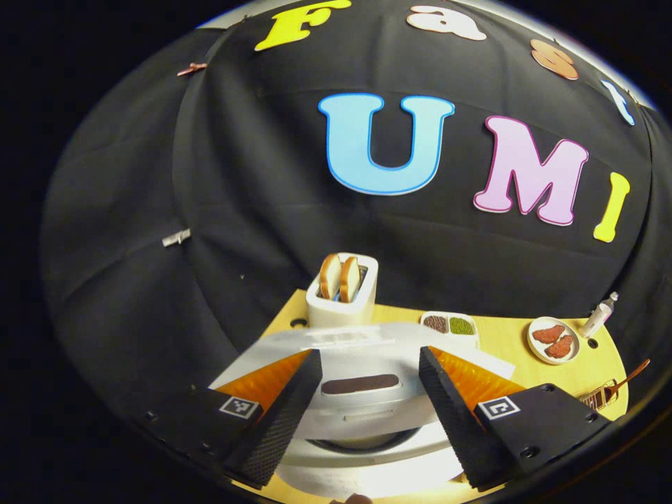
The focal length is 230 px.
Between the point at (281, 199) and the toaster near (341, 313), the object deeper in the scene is the point at (281, 199).
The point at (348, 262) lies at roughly 47.5 centimeters from the camera.
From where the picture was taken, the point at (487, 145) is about 40.3 centimeters away.
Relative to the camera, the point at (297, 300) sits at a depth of 67.7 centimeters.
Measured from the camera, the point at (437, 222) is 54.5 centimeters away.
